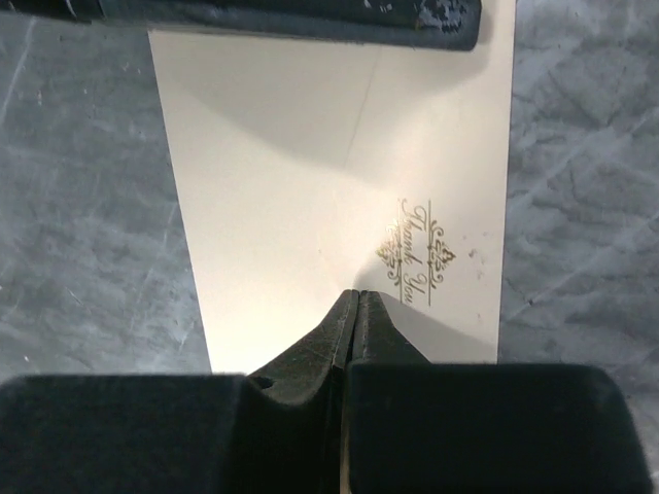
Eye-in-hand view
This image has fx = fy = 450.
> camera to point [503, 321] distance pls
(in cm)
14.1 cm
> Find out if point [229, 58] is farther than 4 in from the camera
yes
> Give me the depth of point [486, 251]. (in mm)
134 mm
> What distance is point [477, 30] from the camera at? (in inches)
4.3 in
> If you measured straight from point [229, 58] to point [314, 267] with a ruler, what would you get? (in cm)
7.1 cm
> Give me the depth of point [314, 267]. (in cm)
15.5 cm
